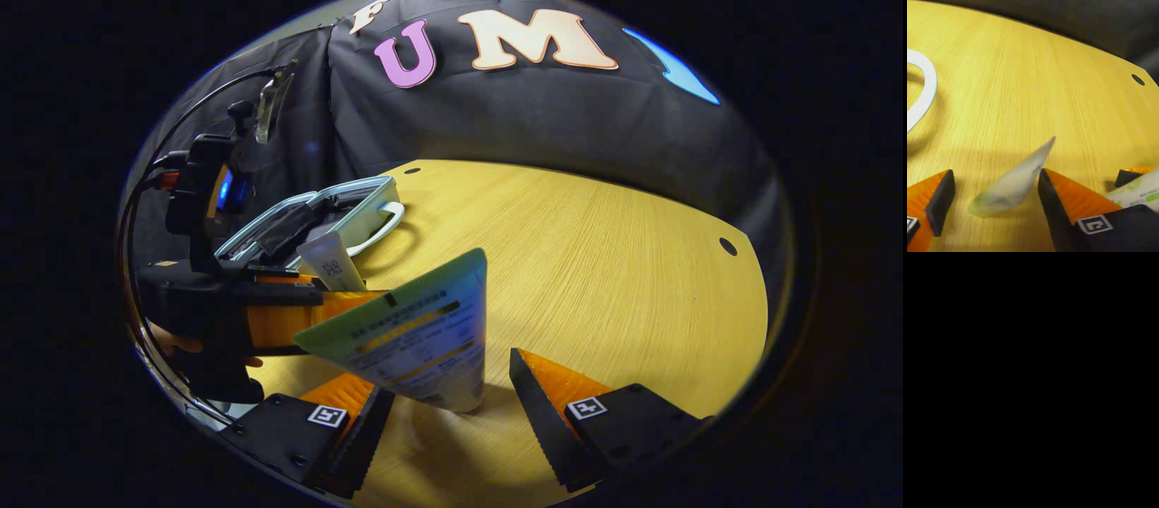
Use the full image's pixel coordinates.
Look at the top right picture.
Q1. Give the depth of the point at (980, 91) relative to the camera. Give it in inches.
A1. 9.9 in

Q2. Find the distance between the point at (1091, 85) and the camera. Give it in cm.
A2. 38.4 cm

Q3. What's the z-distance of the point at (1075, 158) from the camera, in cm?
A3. 24.6 cm

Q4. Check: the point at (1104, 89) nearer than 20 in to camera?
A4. yep

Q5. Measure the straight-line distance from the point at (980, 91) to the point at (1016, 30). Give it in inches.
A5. 11.7 in

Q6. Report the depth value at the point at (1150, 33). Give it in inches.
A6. 19.6 in

